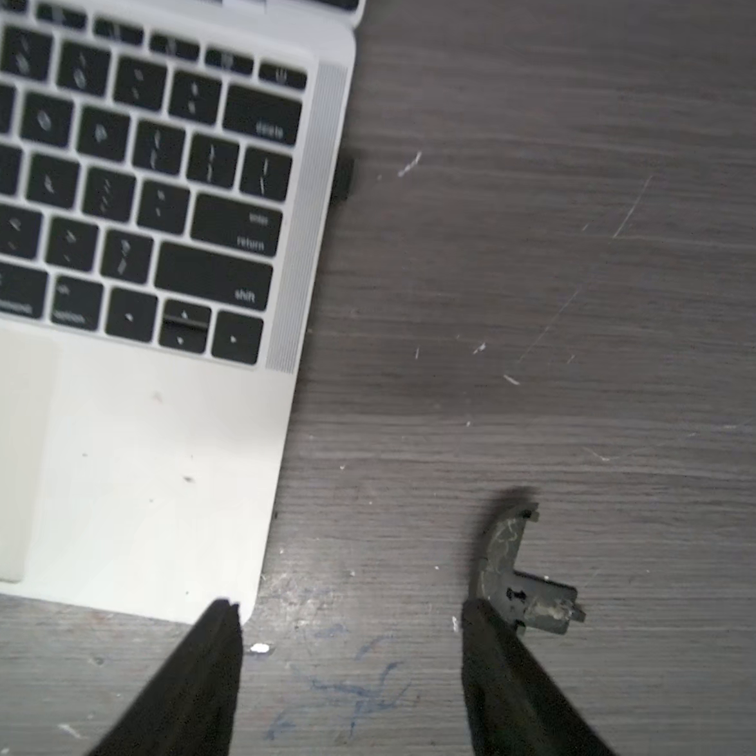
In the photo, the laptop at (48, 161) is found to the left of the gripper.
The gripper, to aim squarely at the laptop at (48, 161), must move in the image up.
